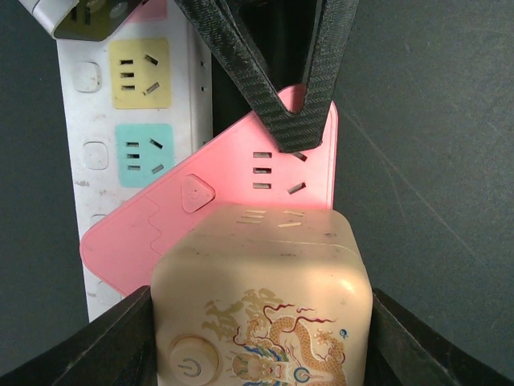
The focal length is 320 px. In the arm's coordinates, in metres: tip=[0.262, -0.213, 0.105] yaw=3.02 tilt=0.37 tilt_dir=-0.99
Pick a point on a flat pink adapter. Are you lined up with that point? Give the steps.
Flat pink adapter: at (233, 200)
Going straight down, the gripper lands at: (259, 304)
Offset right in the picture ≈ -0.020 m
Offset up in the picture ≈ 0.025 m
Picture right, in the arm's axes = (cos(yaw), sin(yaw)) = (cos(3.02), sin(3.02)) = (-0.993, 0.121)
Picture up, in the arm's axes = (-sin(yaw), cos(yaw)) = (-0.121, -0.993)
Move = offset right × picture right + offset up × picture up = -0.020 × (-0.993, 0.121) + 0.025 × (-0.121, -0.993) = (0.017, -0.027) m
Target = tip + move = (0.262, -0.213) + (0.017, -0.027) = (0.279, -0.240) m
Length of the move = √(0.017² + (-0.027)²) = 0.032 m
Lined up (within 0.02 m)? 0.032 ≥ 0.02, so no
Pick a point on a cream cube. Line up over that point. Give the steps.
Cream cube: at (261, 297)
Going straight down, the gripper lands at: (259, 304)
Offset right in the picture ≈ 0.005 m
Offset up in the picture ≈ 0.013 m
Picture right, in the arm's axes = (cos(yaw), sin(yaw)) = (cos(3.02), sin(3.02)) = (-0.993, 0.121)
Picture up, in the arm's axes = (-sin(yaw), cos(yaw)) = (-0.121, -0.993)
Move = offset right × picture right + offset up × picture up = 0.005 × (-0.993, 0.121) + 0.013 × (-0.121, -0.993) = (-0.007, -0.012) m
Target = tip + move = (0.262, -0.213) + (-0.007, -0.012) = (0.255, -0.225) m
Length of the move = √((-0.007)² + (-0.012)²) = 0.014 m
Lined up before the move (within 0.02 m)? 0.014 < 0.02, so yes
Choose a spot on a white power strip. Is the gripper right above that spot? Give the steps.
White power strip: at (80, 153)
Going straight down, the gripper lands at: (259, 304)
Offset right in the picture ≈ -0.118 m
Offset up in the picture ≈ 0.043 m
Picture right, in the arm's axes = (cos(yaw), sin(yaw)) = (cos(3.02), sin(3.02)) = (-0.993, 0.121)
Picture up, in the arm's axes = (-sin(yaw), cos(yaw)) = (-0.121, -0.993)
Move = offset right × picture right + offset up × picture up = -0.118 × (-0.993, 0.121) + 0.043 × (-0.121, -0.993) = (0.112, -0.057) m
Target = tip + move = (0.262, -0.213) + (0.112, -0.057) = (0.374, -0.270) m
Length of the move = √(0.112² + (-0.057)²) = 0.126 m
Lined up (within 0.02 m)? 0.126 ≥ 0.02, so no
